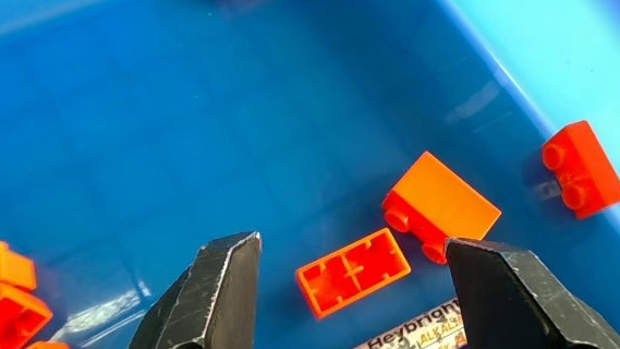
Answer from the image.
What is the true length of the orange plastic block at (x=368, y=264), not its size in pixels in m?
Roughly 0.036 meters at its longest.
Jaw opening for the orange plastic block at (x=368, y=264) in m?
Close to 0.019 meters.
